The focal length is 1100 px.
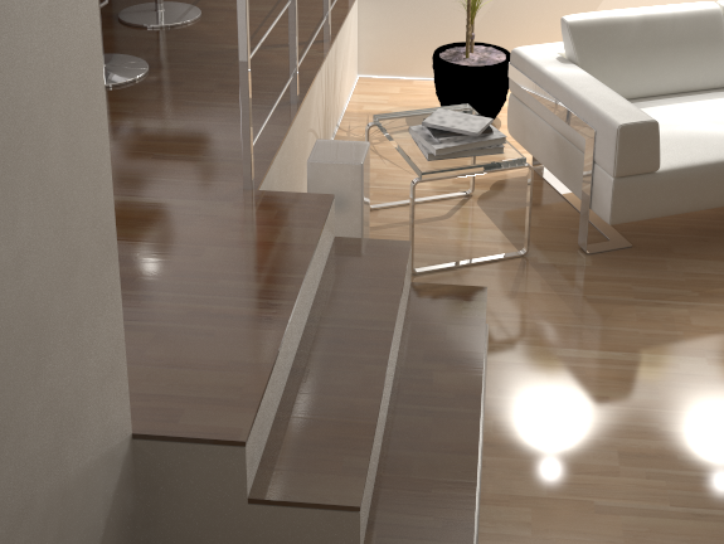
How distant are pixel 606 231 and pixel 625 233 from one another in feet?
0.24

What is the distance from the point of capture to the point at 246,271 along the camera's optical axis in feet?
10.3

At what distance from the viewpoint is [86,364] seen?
2214 millimetres

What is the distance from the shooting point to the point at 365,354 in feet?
10.0

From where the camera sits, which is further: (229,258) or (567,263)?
(567,263)

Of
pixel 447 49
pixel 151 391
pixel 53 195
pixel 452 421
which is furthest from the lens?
pixel 447 49

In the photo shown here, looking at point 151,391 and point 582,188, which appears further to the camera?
point 582,188

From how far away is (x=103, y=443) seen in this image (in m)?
2.37

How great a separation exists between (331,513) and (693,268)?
1993 millimetres

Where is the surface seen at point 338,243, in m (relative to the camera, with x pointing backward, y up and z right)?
(-3.58, 0.09, -0.08)

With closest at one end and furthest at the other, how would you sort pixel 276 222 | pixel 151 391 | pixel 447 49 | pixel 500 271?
pixel 151 391
pixel 276 222
pixel 500 271
pixel 447 49

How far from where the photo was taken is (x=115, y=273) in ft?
7.60

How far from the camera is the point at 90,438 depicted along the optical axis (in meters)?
2.28

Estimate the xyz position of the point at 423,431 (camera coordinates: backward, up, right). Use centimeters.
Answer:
(-302, -41, 16)

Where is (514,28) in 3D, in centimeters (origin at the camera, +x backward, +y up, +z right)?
(-552, 123, 78)

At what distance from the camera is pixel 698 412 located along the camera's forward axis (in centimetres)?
332

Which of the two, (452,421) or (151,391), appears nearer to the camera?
(151,391)

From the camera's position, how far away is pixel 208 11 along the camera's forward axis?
17.3ft

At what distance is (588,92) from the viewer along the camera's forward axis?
397 cm

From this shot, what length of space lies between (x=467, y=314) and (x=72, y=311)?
1.64 meters

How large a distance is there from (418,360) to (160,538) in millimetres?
929

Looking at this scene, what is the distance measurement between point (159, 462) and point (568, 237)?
7.00 ft

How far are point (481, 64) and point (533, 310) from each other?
160cm
